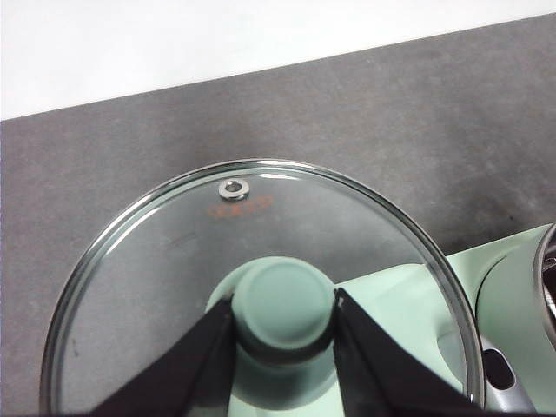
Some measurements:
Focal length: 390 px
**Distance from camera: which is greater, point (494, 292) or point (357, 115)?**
Measured from the camera, the farther of point (494, 292) and point (357, 115) is point (357, 115).

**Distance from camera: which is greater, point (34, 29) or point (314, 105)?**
Measured from the camera, the farther of point (34, 29) and point (314, 105) is point (314, 105).

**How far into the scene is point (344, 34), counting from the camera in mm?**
From the viewpoint of this photo, point (344, 34) is 508mm away.

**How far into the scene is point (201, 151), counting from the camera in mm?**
The estimated depth of point (201, 151) from the camera is 452mm.

